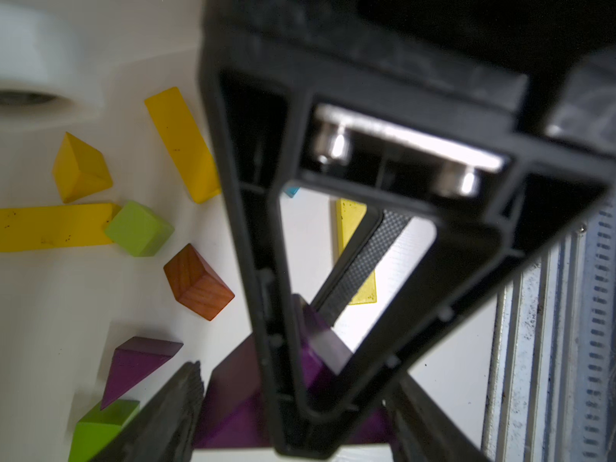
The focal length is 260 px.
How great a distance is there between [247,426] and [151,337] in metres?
0.176

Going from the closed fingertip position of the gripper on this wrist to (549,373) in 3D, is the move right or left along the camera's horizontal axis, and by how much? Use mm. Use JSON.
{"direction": "right", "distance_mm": 245}

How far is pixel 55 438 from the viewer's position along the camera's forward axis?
0.187m

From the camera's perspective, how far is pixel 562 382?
0.273m

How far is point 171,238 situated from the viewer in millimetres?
213

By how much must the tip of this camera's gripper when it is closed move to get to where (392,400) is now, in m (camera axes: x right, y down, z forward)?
(0.033, 0.002, -0.010)

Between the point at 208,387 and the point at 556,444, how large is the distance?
360 millimetres

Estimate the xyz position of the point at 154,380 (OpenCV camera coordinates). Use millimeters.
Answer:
(-126, 115, 204)

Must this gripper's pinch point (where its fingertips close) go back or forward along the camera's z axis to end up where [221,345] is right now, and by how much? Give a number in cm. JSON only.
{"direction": "forward", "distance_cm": 12.1}

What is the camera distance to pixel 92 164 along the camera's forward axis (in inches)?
7.51

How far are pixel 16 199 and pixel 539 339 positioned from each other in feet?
1.607

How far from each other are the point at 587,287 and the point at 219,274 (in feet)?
1.227

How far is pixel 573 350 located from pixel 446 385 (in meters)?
0.142

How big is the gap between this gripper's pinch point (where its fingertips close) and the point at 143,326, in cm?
17.2

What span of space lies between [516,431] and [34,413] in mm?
421

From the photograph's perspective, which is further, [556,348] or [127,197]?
[556,348]

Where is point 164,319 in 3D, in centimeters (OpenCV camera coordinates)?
(-12.0, 6.9, 20.8)

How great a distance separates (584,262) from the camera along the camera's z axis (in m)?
0.289

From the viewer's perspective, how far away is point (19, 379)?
0.605ft

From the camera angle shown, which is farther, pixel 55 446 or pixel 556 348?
pixel 556 348

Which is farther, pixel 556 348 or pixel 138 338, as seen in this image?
pixel 556 348

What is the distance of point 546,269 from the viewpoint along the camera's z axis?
0.283m

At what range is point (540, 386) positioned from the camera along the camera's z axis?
27.0 cm

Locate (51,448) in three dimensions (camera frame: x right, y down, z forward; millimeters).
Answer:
(-197, 156, 186)

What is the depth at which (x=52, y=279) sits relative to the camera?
7.61 inches
